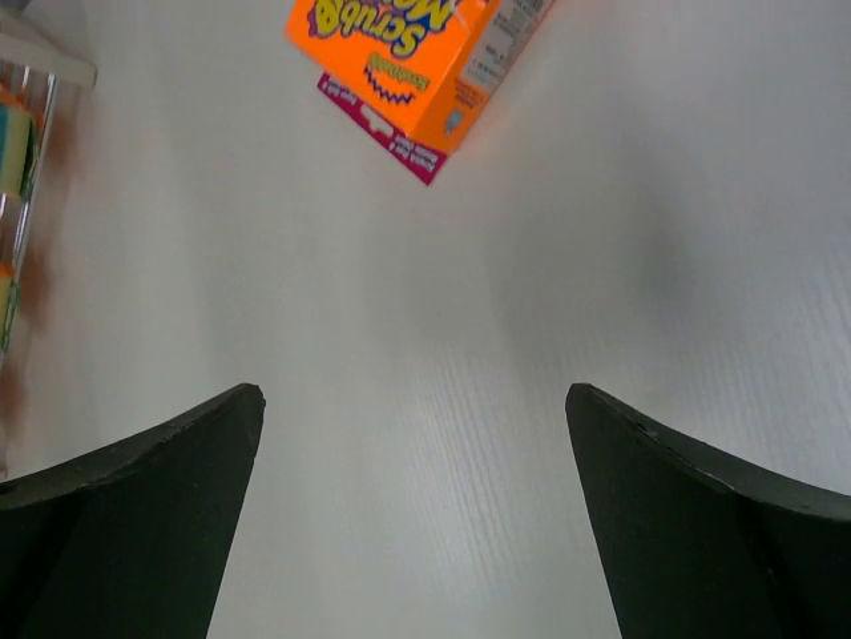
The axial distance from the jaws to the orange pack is 0.14 m.
